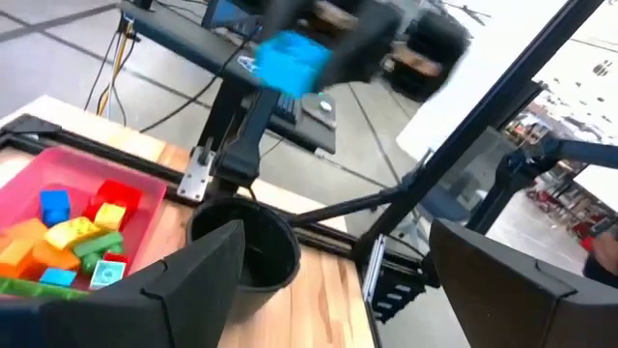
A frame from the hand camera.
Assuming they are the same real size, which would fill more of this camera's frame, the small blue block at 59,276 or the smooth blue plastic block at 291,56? the smooth blue plastic block
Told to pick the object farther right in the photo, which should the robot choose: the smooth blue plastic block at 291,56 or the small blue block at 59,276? the smooth blue plastic block
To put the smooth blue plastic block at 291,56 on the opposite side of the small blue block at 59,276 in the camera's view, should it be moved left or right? left
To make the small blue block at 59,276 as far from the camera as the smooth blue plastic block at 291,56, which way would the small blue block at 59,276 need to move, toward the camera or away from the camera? toward the camera
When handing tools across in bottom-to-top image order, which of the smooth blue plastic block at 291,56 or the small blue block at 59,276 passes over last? the smooth blue plastic block
